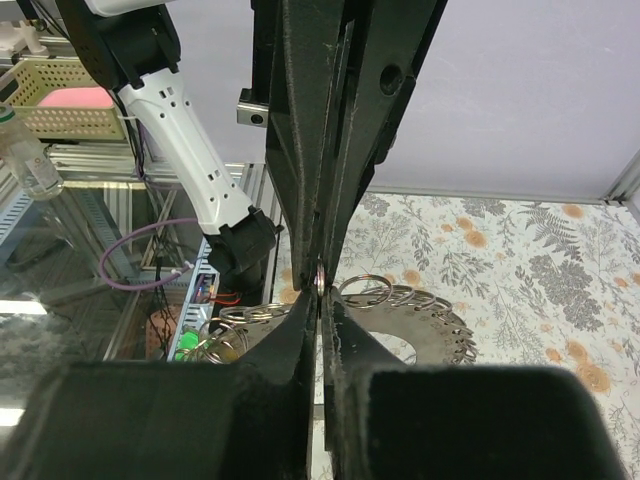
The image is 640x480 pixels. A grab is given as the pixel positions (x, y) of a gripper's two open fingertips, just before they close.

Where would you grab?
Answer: [[123, 302], [133, 282]]

